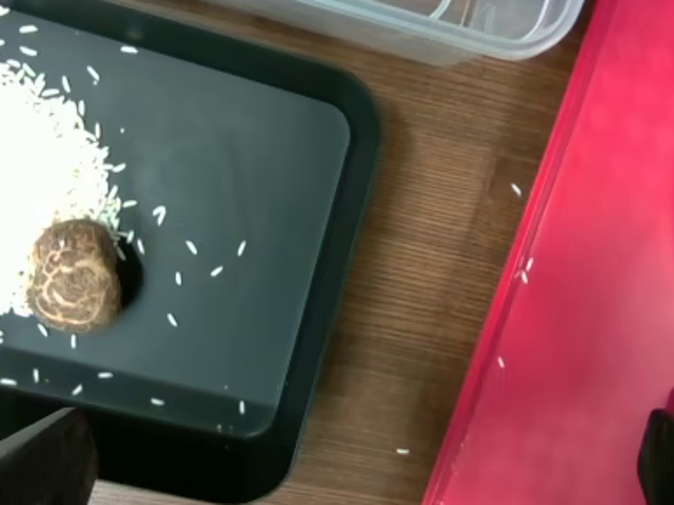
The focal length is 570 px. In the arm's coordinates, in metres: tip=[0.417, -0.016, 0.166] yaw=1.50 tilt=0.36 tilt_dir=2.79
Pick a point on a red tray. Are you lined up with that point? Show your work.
Red tray: pixel (624, 324)
Going straight down, the gripper lands at: (332, 270)
Error right in the picture ≈ 0.149 m
Error up in the picture ≈ -0.031 m
Picture right, in the arm's axes = (cos(yaw), sin(yaw)) = (cos(1.50), sin(1.50)) = (0.071, 0.997)
Picture up, in the arm's axes = (-sin(yaw), cos(yaw)) = (-0.997, 0.071)
Move = error right × picture right + error up × picture up = 0.149 × (0.071, 0.997) + (-0.031) × (-0.997, 0.071) = (0.041, 0.146) m
Target = tip + move = (0.417, -0.016) + (0.041, 0.146) = (0.458, 0.130) m
Distance to move = √(0.041² + 0.146²) = 0.152 m
Lined up (within 0.02 m)? 0.152 ≥ 0.02, so no
